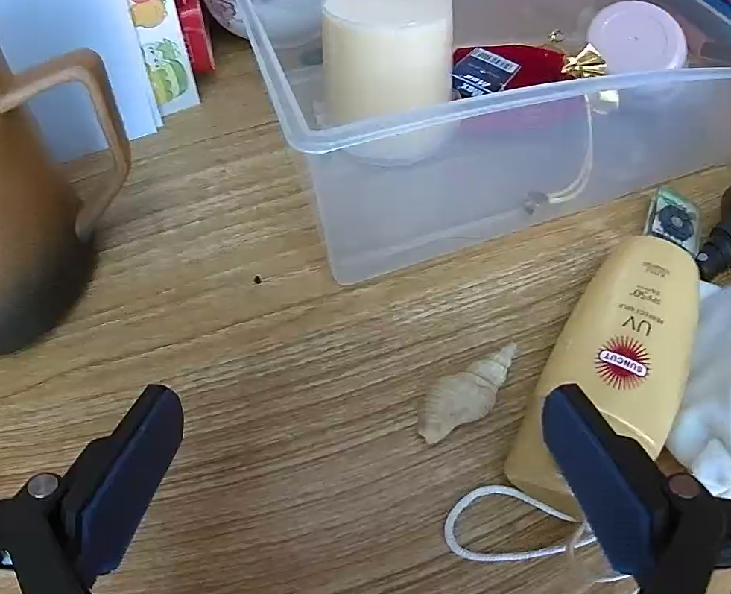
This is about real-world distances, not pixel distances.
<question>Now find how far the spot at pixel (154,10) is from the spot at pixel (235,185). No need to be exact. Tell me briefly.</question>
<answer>About 10 centimeters apart.</answer>
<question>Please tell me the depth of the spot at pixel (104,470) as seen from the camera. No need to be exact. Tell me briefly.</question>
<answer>The camera is 7 centimeters from the spot at pixel (104,470).</answer>
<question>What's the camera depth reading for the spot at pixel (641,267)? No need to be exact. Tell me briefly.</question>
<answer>About 14 centimeters from the camera.</answer>
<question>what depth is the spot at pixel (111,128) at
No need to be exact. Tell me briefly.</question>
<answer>The spot at pixel (111,128) sits about 13 centimeters away.</answer>
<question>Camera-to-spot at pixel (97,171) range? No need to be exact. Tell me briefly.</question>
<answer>21 centimeters, roughly.</answer>
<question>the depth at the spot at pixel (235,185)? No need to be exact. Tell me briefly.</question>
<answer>It's roughly 20 centimeters from the lens.</answer>
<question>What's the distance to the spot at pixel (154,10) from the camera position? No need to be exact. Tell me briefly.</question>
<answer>Close to 18 centimeters.</answer>
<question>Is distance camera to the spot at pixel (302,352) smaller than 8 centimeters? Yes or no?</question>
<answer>No</answer>
